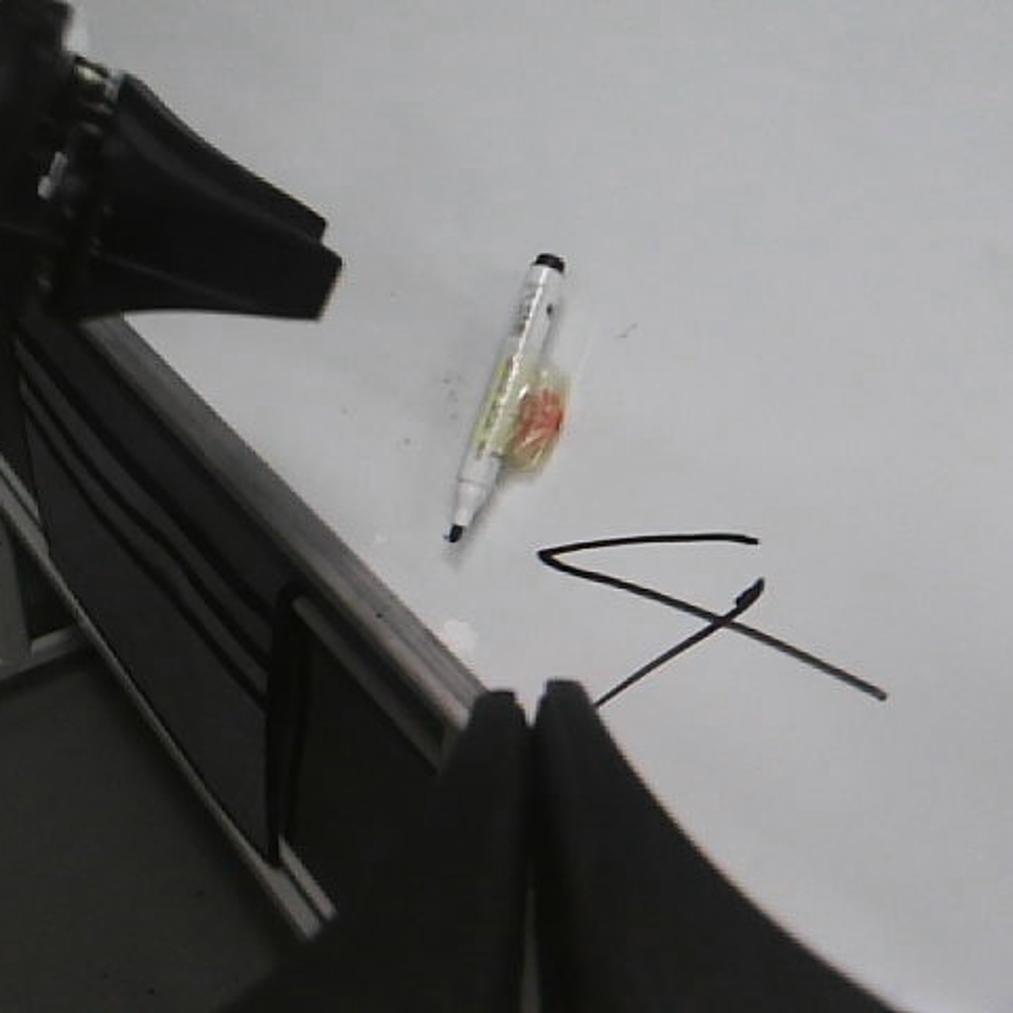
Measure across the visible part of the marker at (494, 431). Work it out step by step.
Physical size ~ 13.2 cm
Opposite edges: (457, 541), (554, 255)
Size in the image = sqrt((554 - 457)**2 + (541 - 255)**2) = 302 px
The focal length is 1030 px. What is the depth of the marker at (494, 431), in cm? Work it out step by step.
Depth = focal length * physical size / size in the image = 1030 * 13.2 / 302 = 45.0 cm
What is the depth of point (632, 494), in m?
0.409
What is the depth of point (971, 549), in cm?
35.3
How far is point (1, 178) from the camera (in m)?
0.235
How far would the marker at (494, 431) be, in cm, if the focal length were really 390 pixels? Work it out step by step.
Depth = focal length * physical size / size in the image = 390 * 13.2 / 302 = 17.0 cm
